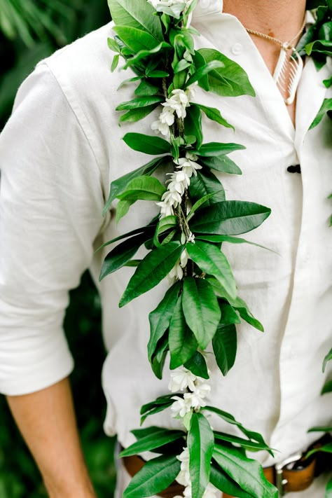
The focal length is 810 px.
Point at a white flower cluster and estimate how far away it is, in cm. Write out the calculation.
Position in the image: (178, 183)
Edges: (162, 217), (193, 154)
Apparent size = √((193 − 162)² + (217 − 154)²) = 70 px
Actual size ≈ 7.2 cm
Depth = focal length × actual size ÷ apparent size = 810 × 7.2 ÷ 70 = 83.3 cm
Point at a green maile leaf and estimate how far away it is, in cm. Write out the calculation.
Position in the image: (230, 218)
Edges: (190, 223), (270, 212)
Apparent size = √((270 − 190)² + (223 − 212)²) = 81 px
Actual size ≈ 8.2 cm
Depth = focal length × actual size ÷ apparent size = 810 × 8.2 ÷ 81 = 82.0 cm
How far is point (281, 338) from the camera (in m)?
0.935
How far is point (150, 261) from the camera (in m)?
0.821
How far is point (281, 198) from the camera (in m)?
0.894
